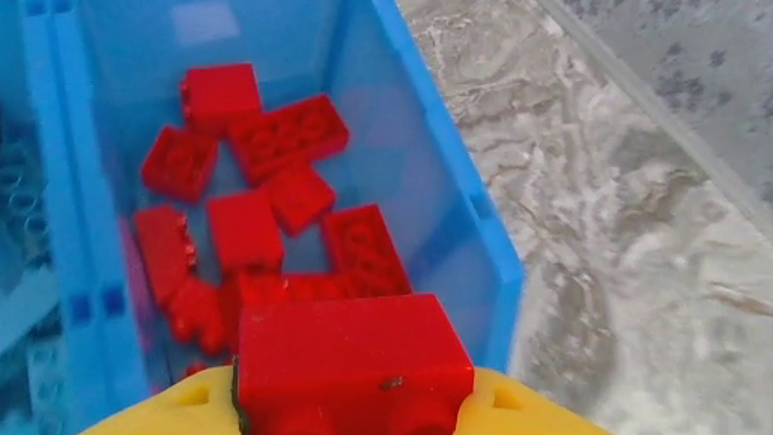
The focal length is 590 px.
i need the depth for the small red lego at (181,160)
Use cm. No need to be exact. 32 centimetres
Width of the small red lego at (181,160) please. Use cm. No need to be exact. 3 centimetres
